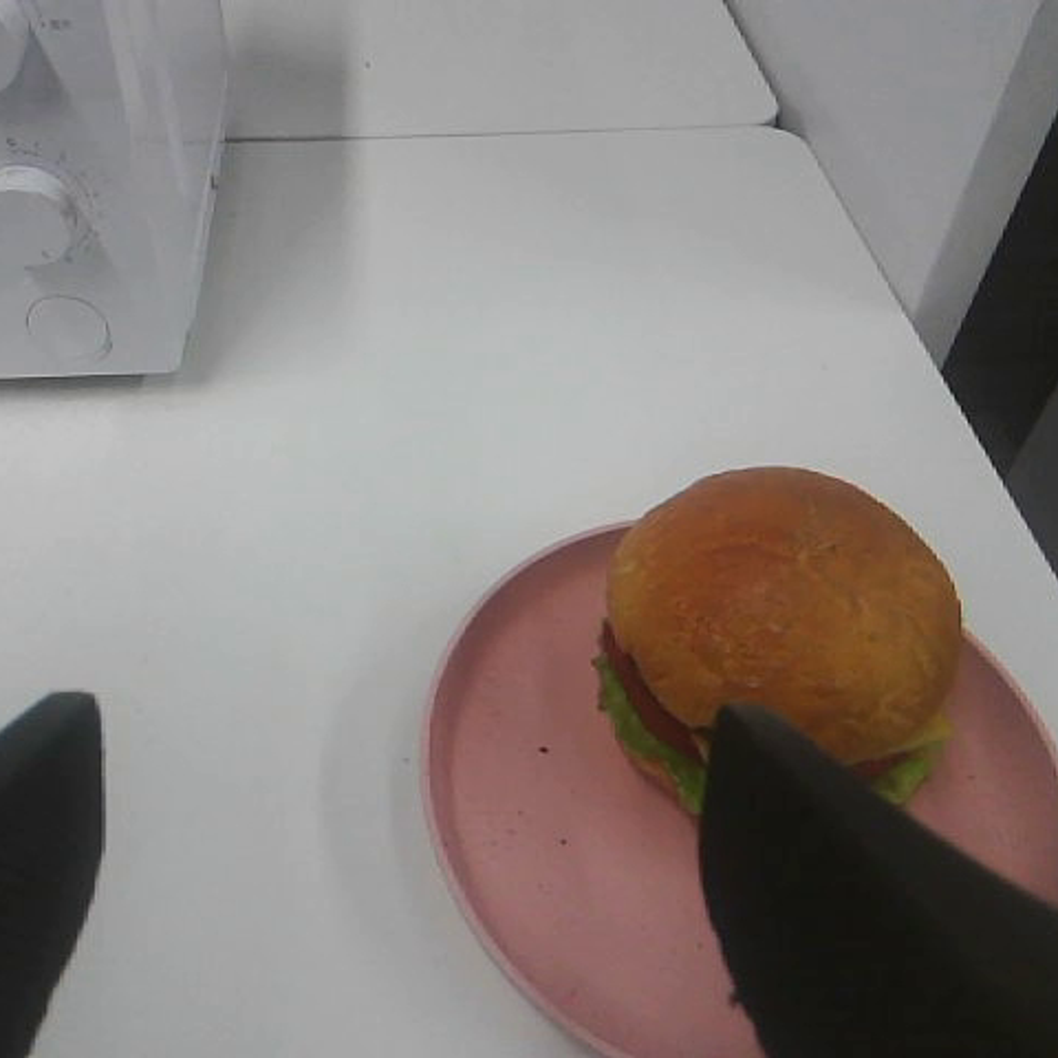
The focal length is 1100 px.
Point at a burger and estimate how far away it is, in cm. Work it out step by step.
Position in the image: (781, 607)
Edges: (599, 649), (962, 630)
Span in the image = sqrt((962 - 599)**2 + (649 - 630)**2) = 363 px
Real span ~ 11.0 cm
Distance from the camera = focal length * real span / span in the image = 1100 * 11.0 / 363 = 33.3 cm
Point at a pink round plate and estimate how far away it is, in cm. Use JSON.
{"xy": [534, 805], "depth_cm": 36.7}
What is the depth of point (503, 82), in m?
0.73
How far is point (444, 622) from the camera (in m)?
0.42
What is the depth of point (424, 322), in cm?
55.5
